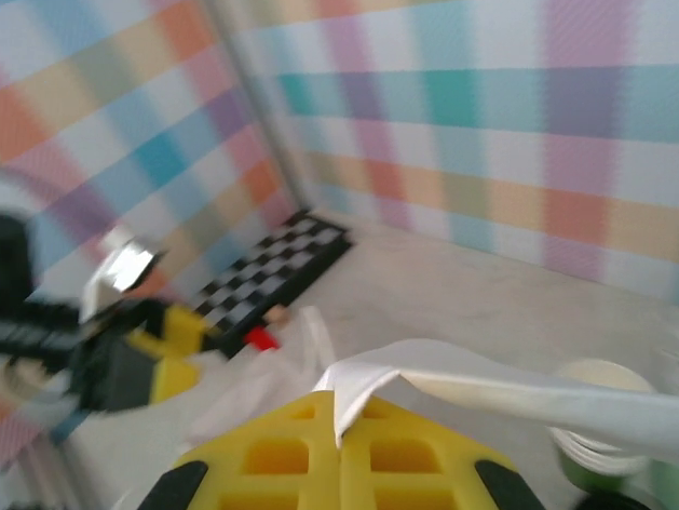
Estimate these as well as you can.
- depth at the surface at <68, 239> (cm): 73.3
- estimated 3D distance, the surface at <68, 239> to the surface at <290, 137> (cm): 49.2
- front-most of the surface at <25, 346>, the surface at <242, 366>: surface at <25, 346>
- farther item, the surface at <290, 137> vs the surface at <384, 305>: surface at <290, 137>
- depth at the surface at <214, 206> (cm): 93.7
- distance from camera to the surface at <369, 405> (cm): 8.3
